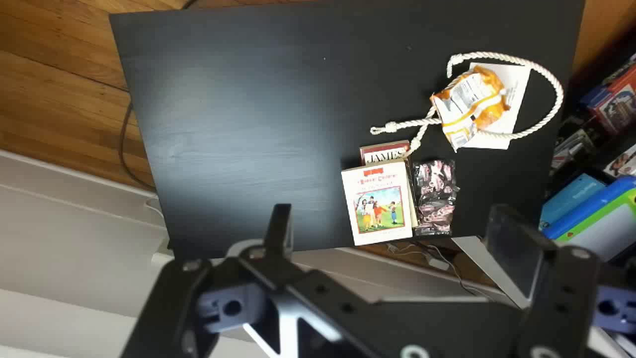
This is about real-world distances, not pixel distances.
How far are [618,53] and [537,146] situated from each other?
24.55 inches

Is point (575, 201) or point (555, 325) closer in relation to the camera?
point (555, 325)

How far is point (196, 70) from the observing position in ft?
2.324

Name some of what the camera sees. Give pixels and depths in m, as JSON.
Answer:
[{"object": "white book", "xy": [378, 201], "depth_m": 0.804}, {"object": "tabletop", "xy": [238, 99], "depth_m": 0.736}]

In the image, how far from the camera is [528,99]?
764mm

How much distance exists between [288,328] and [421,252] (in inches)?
59.66

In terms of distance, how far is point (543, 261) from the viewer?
12.0 cm

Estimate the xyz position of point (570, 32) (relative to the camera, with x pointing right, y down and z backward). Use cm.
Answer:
(48.9, -29.0, -71.6)

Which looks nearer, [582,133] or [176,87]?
[176,87]

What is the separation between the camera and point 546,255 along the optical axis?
121 millimetres

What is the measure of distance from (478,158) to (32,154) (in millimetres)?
1450

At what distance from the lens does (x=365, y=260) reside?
149.8 cm

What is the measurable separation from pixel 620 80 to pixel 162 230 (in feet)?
4.764

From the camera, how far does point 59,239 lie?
3.429 feet

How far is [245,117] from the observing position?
29.59 inches

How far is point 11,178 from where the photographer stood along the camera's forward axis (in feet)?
3.967

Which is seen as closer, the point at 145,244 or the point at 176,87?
the point at 176,87

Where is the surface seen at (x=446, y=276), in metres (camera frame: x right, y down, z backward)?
(0.534, 0.411, -1.553)
